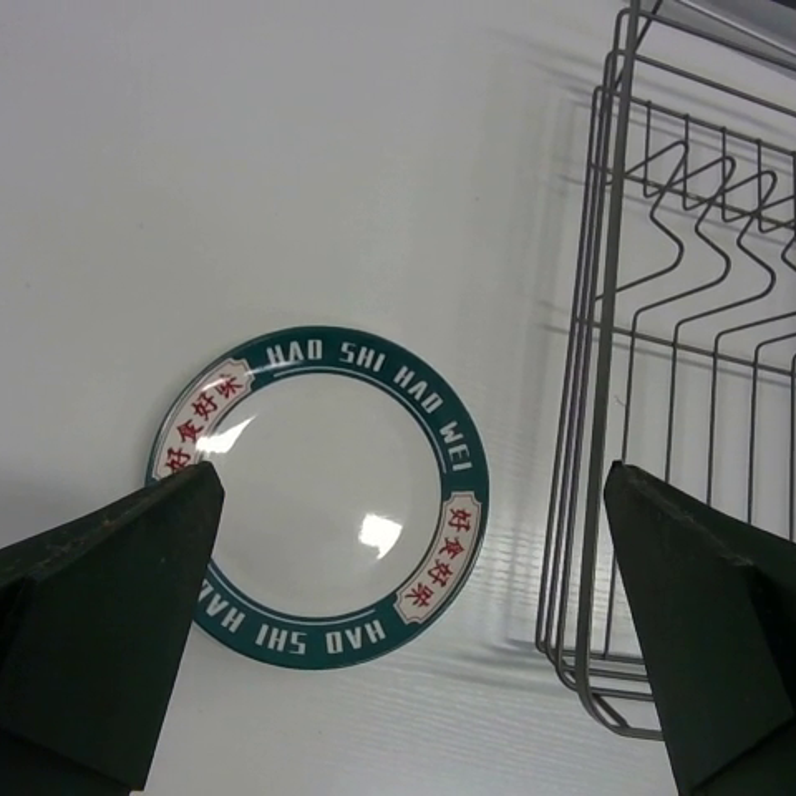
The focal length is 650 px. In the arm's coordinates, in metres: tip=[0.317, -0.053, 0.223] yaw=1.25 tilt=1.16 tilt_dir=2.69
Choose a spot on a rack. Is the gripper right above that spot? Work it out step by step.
Rack: at (755, 286)
Going straight down, the gripper lands at: (315, 537)
Offset right in the picture ~ 0.301 m
Offset up in the picture ~ 0.176 m
Picture right, in the arm's axes = (cos(yaw), sin(yaw)) = (cos(1.25), sin(1.25)) = (0.315, 0.949)
Picture up, in the arm's axes = (-sin(yaw), cos(yaw)) = (-0.949, 0.315)
Move = offset right * picture right + offset up * picture up = 0.301 * (0.315, 0.949) + 0.176 * (-0.949, 0.315) = (-0.072, 0.341) m
New position = tip + move = (0.317, -0.053) + (-0.072, 0.341) = (0.245, 0.288) m
Distance to move = sqrt((-0.072)**2 + 0.341**2) = 0.349 m
Lined up (within 0.02 m)? 0.349 >= 0.02, so no
